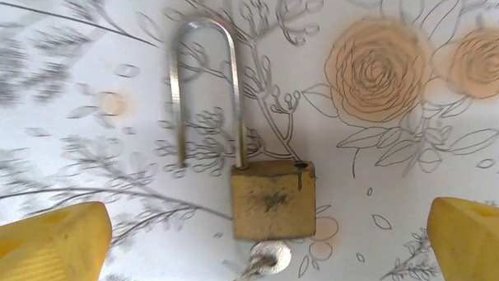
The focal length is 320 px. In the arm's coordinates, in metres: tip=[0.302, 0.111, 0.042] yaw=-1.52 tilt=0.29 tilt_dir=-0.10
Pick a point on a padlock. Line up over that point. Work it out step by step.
Padlock: pixel (272, 199)
Where the gripper would land: (267, 191)
Gap right in the picture ≈ 0.002 m
Gap up in the picture ≈ -0.003 m
Picture right, in the arm's axes = (cos(yaw), sin(yaw)) = (cos(-1.52), sin(-1.52)) = (0.051, -0.999)
Picture up, in the arm's axes = (-sin(yaw), cos(yaw)) = (0.999, 0.051)
Move = gap right × picture right + gap up × picture up = 0.002 × (0.051, -0.999) + (-0.003) × (0.999, 0.051) = (-0.003, -0.002) m
Goal = tip + move = (0.302, 0.111) + (-0.003, -0.002) = (0.299, 0.109) m
Length of the move = √((-0.003)² + (-0.002)²) = 0.004 m
Lined up before moving (within 0.02 m)? 0.004 < 0.02, so yes
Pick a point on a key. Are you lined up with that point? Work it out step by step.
Key: pixel (265, 260)
Where the gripper would land: (267, 191)
Gap right in the picture ≈ -0.002 m
Gap up in the picture ≈ -0.031 m
Picture right, in the arm's axes = (cos(yaw), sin(yaw)) = (cos(-1.52), sin(-1.52)) = (0.051, -0.999)
Picture up, in the arm's axes = (-sin(yaw), cos(yaw)) = (0.999, 0.051)
Move = gap right × picture right + gap up × picture up = -0.002 × (0.051, -0.999) + (-0.031) × (0.999, 0.051) = (-0.031, 0.000) m
Goal = tip + move = (0.302, 0.111) + (-0.031, 0.000) = (0.271, 0.111) m
Length of the move = √((-0.031)² + 0.000²) = 0.031 m
Lined up (within 0.02 m)? 0.031 ≥ 0.02, so no
